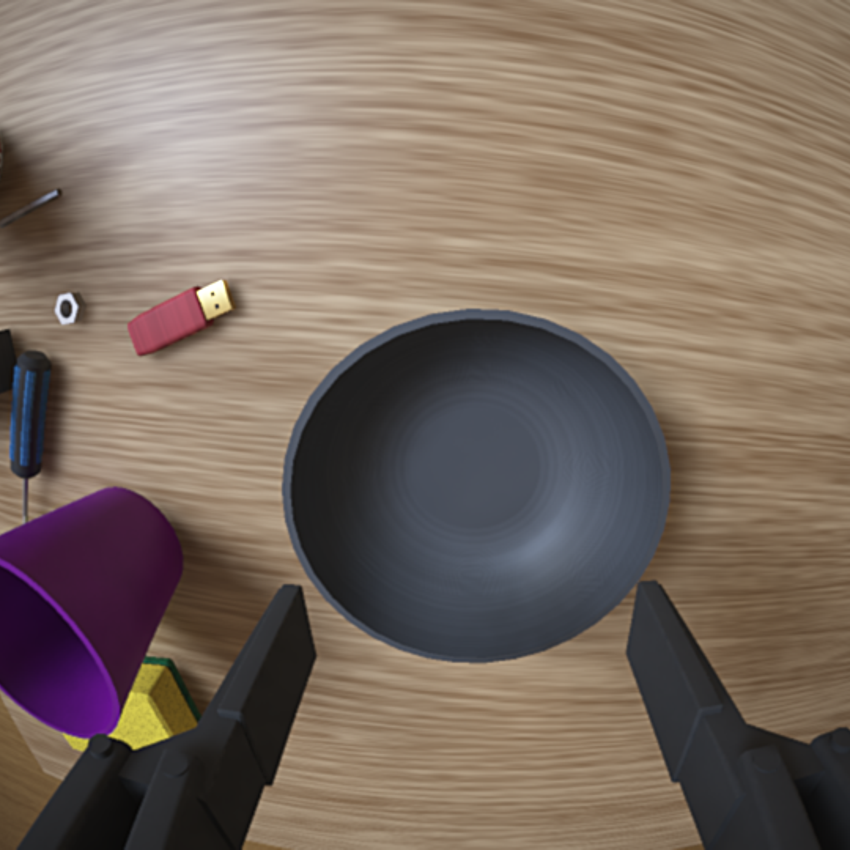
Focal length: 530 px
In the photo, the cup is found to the left of the gripper.
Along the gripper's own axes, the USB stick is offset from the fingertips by 0.113 m to the left, 0.065 m up and 0.090 m forward.
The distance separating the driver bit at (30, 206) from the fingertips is 0.252 m.
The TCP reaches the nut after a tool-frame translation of 0.180 m to the left, 0.074 m up and 0.094 m forward.
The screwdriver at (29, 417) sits 0.219 m from the gripper's fingertips.
